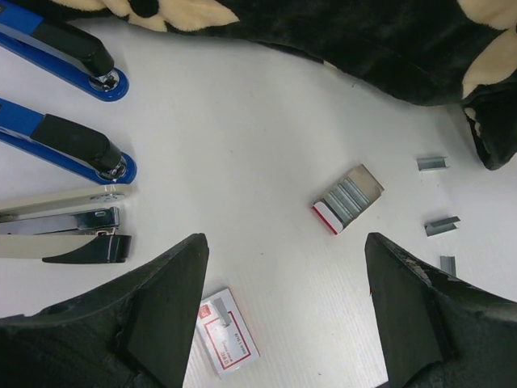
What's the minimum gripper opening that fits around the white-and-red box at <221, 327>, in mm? 39
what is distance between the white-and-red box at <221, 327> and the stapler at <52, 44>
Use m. 0.290
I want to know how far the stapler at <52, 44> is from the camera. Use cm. 30.2
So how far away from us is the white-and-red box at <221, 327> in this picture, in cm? 31.0
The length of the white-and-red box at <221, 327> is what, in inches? 2.6
